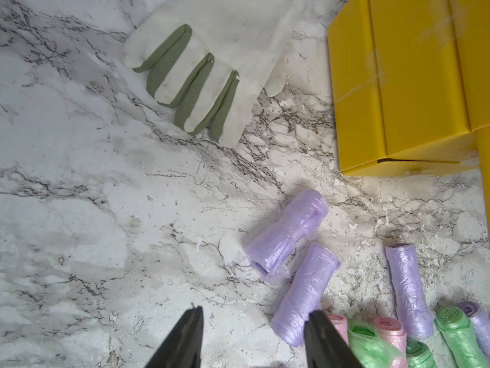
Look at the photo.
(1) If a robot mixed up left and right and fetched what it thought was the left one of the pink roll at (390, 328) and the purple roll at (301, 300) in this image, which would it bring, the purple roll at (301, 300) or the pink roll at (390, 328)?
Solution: the pink roll
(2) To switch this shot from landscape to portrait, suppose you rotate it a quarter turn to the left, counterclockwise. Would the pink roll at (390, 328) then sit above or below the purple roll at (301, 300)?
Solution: above
